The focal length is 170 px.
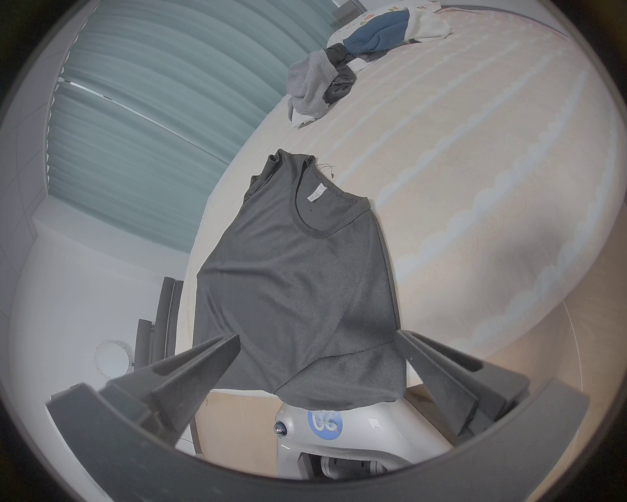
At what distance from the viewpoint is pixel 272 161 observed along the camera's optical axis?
1.159 feet

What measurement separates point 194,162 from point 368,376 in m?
1.948

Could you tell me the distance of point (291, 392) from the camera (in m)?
0.158

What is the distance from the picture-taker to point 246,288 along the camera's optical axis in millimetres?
291

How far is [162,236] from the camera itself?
1.875m

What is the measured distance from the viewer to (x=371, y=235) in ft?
0.526

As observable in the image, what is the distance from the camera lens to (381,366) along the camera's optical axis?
4.44 inches

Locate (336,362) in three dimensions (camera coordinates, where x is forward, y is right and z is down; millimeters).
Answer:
(135, 21, 101)

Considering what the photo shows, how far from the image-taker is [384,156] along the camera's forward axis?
182mm

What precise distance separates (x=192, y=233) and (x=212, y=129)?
4.717ft

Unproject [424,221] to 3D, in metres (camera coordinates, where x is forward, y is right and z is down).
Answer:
(0.130, 0.097, -0.026)

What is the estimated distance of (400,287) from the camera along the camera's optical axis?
5.05 inches

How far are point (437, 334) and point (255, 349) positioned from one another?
0.733 ft

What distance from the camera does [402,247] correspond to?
13.8 cm

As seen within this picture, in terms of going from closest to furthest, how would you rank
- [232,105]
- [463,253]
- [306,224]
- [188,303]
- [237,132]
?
[463,253] → [306,224] → [188,303] → [232,105] → [237,132]

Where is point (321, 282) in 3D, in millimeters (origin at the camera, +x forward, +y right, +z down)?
(183, 10, 35)

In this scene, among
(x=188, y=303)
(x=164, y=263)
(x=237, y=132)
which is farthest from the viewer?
(x=164, y=263)

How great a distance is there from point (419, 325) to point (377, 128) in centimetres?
25.1

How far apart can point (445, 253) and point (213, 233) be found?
2.515 feet

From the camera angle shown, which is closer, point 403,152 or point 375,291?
point 375,291

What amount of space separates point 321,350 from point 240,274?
9.44 inches

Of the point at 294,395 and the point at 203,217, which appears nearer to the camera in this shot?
the point at 294,395

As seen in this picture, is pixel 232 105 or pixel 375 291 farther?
pixel 232 105
